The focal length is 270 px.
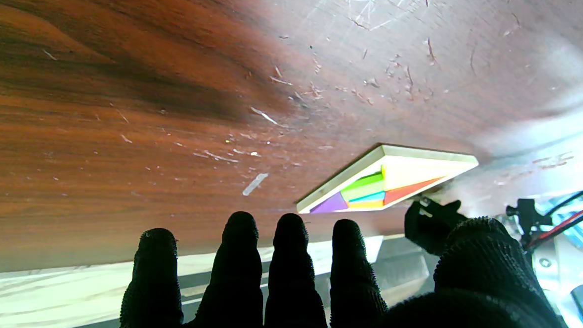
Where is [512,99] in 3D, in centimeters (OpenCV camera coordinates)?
(17.8, -5.2, 21.8)

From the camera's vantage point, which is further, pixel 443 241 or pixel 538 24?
pixel 443 241

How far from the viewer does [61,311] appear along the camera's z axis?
1.403 feet

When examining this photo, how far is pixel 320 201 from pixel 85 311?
0.441 meters

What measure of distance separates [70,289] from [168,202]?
33.9 cm

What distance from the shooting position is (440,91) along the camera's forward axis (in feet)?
0.614

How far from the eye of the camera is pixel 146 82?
13.1cm

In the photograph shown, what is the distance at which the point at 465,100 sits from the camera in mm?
206

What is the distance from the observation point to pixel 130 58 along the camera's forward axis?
118mm

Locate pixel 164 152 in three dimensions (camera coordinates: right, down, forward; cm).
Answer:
(-9.0, -0.8, 19.2)

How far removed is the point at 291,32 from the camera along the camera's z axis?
0.122 m

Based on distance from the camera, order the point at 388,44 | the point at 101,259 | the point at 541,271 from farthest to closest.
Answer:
the point at 101,259 → the point at 541,271 → the point at 388,44

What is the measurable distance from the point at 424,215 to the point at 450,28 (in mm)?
371

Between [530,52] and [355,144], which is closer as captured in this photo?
[530,52]

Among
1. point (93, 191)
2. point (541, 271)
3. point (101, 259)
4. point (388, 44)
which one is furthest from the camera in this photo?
point (101, 259)

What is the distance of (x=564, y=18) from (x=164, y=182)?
0.949 ft

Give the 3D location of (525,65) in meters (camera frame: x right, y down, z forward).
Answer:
(0.154, -0.065, 0.178)

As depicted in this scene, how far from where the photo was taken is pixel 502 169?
40.3 cm

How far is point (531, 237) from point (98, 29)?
1.639ft

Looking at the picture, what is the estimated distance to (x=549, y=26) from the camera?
14.9cm

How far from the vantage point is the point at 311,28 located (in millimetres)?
122

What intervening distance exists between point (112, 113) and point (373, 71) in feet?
0.486

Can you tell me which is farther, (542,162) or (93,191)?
(542,162)
